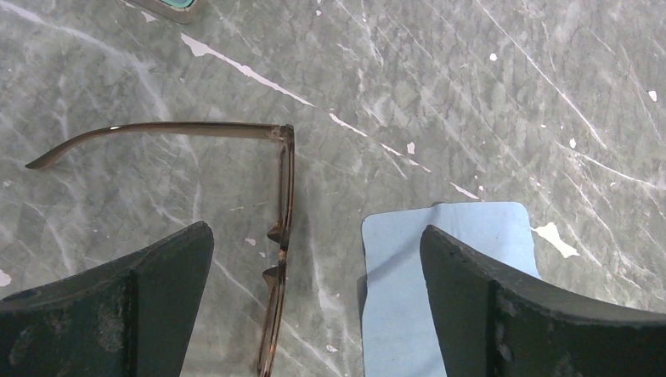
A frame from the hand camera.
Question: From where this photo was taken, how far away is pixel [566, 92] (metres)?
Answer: 0.306 m.

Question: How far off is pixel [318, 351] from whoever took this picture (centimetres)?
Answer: 22.4 cm.

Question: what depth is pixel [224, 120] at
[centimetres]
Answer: 24.0 cm.

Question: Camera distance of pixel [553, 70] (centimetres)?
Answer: 30.8 cm.

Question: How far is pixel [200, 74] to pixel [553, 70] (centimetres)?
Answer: 28.4 cm.

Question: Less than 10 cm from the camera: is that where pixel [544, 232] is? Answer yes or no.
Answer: No.

